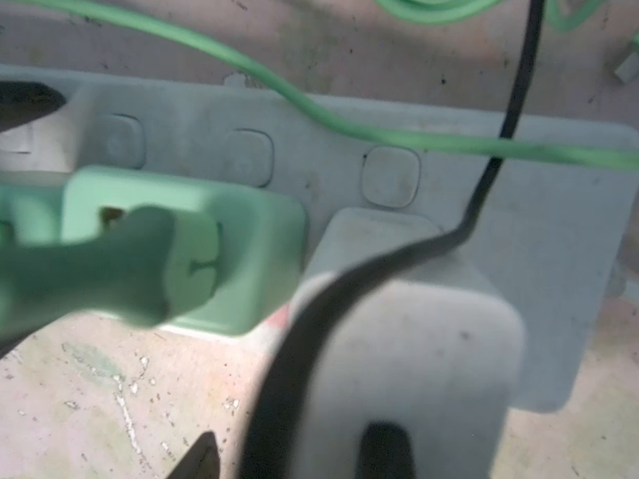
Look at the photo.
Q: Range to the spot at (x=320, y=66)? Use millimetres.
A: Close to 124 mm.
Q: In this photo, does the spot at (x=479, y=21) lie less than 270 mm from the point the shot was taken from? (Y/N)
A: Y
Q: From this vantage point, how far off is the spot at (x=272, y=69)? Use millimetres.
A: 128 mm from the camera.
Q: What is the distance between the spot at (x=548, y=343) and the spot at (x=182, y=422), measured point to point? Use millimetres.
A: Around 159 mm.
